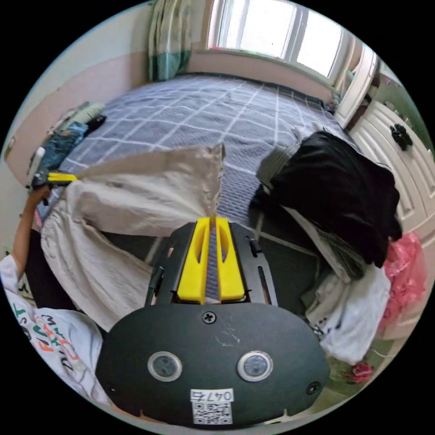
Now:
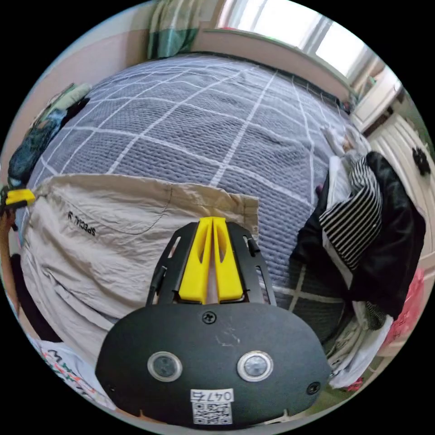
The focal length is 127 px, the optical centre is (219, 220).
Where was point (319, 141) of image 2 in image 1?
[285, 138]
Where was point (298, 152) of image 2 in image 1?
[261, 147]
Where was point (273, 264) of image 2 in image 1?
[235, 209]
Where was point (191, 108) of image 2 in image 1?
[188, 127]
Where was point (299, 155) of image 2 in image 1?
[262, 149]
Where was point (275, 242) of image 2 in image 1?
[237, 197]
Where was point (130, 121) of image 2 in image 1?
[148, 136]
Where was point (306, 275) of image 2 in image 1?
[264, 220]
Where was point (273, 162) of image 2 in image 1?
[239, 155]
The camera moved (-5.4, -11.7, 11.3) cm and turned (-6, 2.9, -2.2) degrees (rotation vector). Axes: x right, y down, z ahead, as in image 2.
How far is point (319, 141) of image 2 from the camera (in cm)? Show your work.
In image 1: (285, 138)
Lens distortion: too large to triangulate
Estimated depth ≈ 28.5 cm
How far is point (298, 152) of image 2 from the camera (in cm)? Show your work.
In image 1: (261, 147)
Lens distortion: too large to triangulate
Estimated depth ≈ 24.3 cm
